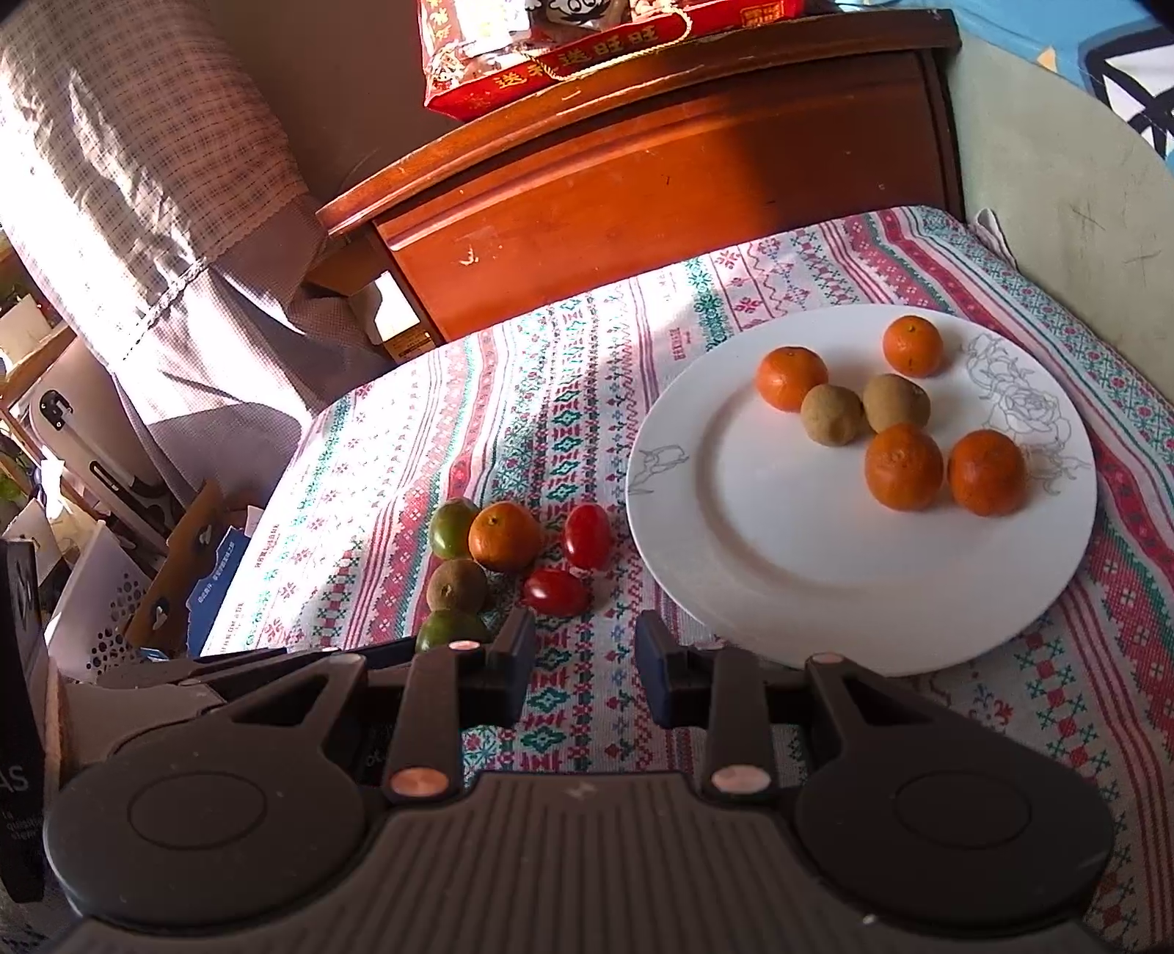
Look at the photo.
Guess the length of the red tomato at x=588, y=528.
29 mm
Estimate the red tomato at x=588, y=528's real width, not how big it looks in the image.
21 mm
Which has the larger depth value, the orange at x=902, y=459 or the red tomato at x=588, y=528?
The red tomato
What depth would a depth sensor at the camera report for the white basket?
537 mm
